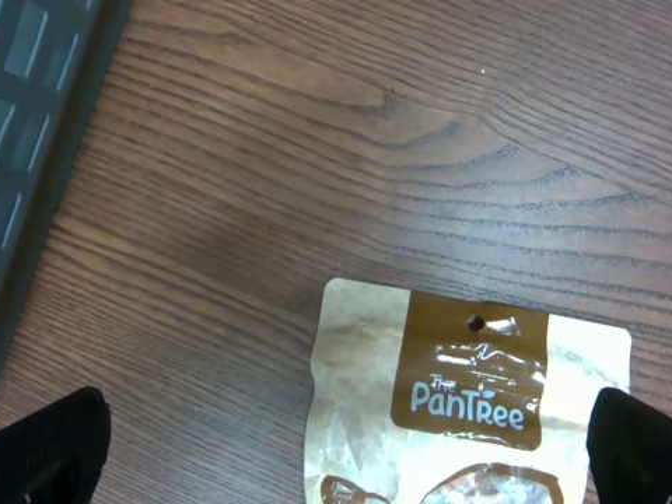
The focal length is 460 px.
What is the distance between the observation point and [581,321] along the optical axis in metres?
0.226

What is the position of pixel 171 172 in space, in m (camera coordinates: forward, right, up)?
(0.239, -0.086, 0.041)

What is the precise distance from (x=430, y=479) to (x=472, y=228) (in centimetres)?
12.3

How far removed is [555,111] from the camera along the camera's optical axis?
8.78 inches

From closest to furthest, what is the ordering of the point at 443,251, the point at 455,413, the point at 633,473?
1. the point at 633,473
2. the point at 455,413
3. the point at 443,251

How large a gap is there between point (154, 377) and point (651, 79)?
297 mm

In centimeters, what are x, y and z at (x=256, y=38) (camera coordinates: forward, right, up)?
(23.1, -4.0, 10.9)

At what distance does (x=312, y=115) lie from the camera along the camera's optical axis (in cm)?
23.2

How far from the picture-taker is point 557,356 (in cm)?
21.8

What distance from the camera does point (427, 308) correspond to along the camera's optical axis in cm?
22.8

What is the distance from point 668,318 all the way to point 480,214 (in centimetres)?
10.8

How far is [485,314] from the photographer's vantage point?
22.5 cm

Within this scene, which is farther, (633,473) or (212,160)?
(212,160)

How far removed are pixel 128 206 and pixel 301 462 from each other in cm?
16.6

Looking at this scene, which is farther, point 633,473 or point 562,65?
point 562,65

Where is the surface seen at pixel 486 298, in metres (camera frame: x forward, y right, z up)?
(0.232, 0.077, -0.024)

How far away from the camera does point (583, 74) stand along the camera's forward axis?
22.1 cm

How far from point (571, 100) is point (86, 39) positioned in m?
0.229

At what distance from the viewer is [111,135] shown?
24.0 centimetres

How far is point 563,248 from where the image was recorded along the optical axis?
227mm

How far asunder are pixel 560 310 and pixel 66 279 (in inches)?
10.32

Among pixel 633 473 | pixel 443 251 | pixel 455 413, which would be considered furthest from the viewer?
pixel 443 251

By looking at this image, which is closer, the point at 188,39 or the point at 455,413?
the point at 455,413
